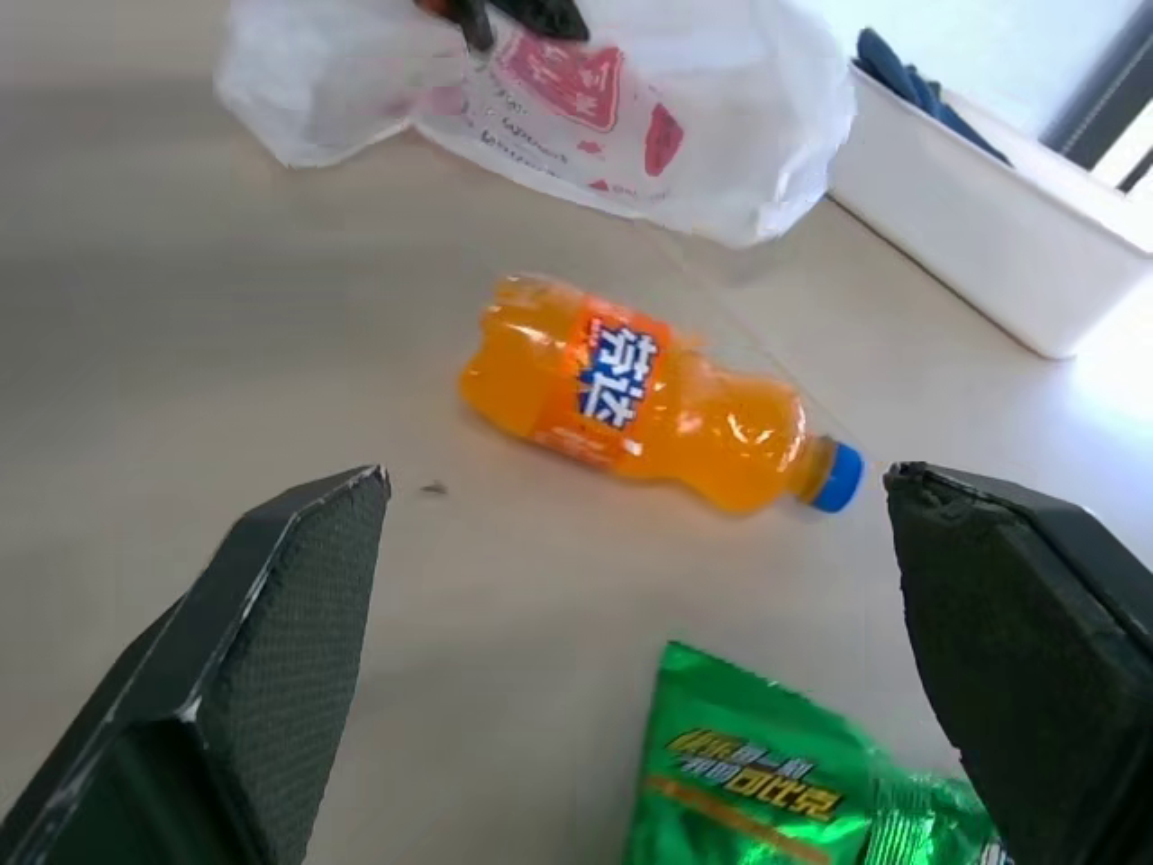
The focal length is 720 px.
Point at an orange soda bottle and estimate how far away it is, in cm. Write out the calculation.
Pixel: (582, 377)
Endpoints: (482, 338), (858, 482)
Size in the image = √((858 − 482)² + (482 − 338)²) = 403 px
Real size ≈ 15.1 cm
Distance from the camera = focal length × real size ÷ size in the image = 720 × 15.1 ÷ 403 = 27.0 cm
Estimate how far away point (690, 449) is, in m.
0.258
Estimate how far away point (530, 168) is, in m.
0.429
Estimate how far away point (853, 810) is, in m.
0.174
